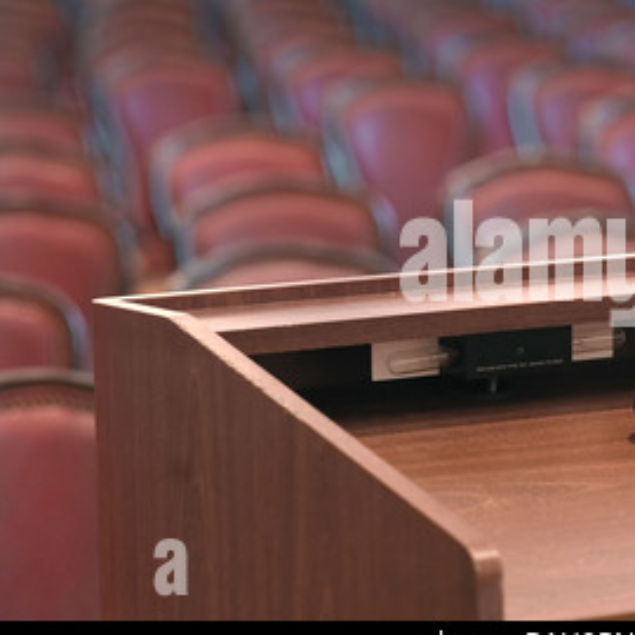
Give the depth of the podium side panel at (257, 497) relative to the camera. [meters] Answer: 1.63
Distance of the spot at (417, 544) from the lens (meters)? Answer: 1.47
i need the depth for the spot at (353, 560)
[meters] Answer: 1.53
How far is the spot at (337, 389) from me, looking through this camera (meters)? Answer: 1.90
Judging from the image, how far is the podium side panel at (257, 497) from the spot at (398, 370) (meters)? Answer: 0.25
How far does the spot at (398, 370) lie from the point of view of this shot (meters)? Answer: 1.86
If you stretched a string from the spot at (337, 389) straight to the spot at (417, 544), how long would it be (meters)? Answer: 0.44
